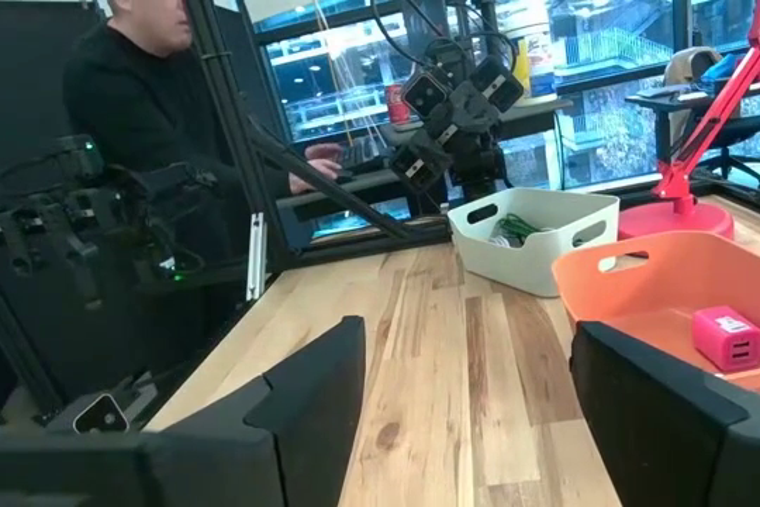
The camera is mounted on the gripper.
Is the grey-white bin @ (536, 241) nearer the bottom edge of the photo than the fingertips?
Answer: No
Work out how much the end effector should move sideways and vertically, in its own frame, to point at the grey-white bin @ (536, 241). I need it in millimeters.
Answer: Right 101 millimeters and down 102 millimeters
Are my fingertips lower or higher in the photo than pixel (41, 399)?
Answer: Higher
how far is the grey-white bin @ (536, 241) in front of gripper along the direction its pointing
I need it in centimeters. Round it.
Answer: Approximately 37 centimeters
